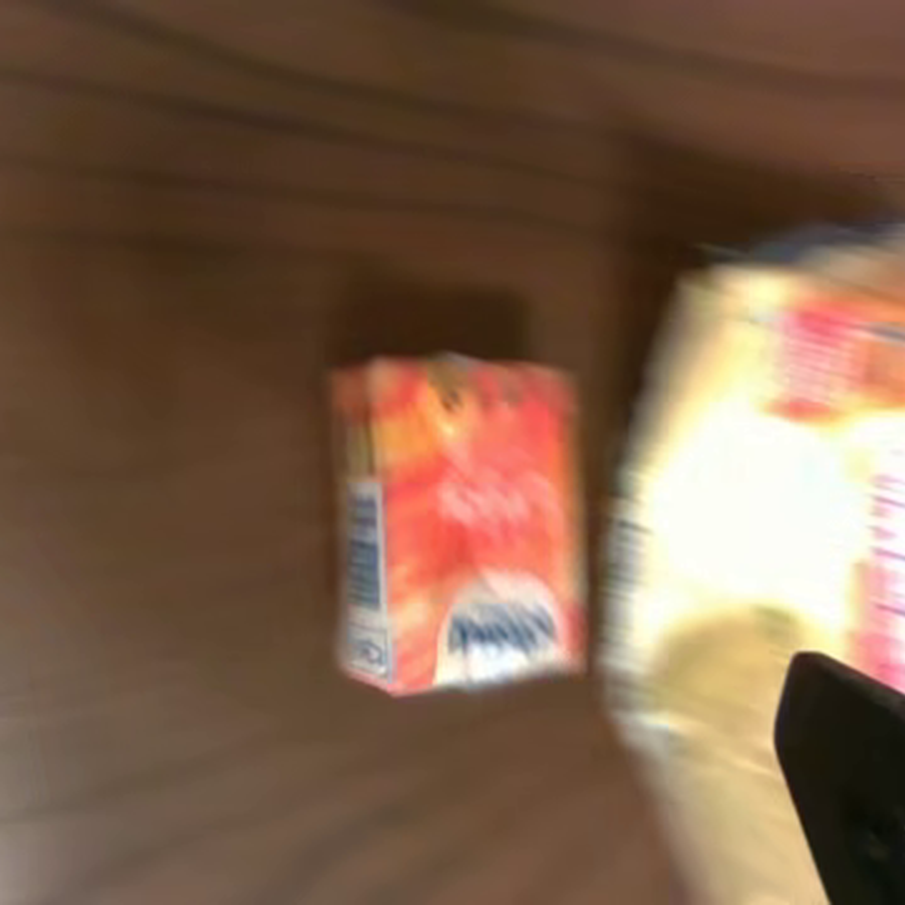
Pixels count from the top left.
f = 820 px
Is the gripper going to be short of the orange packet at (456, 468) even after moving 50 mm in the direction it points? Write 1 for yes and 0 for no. 1
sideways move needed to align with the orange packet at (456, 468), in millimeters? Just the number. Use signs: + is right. 27
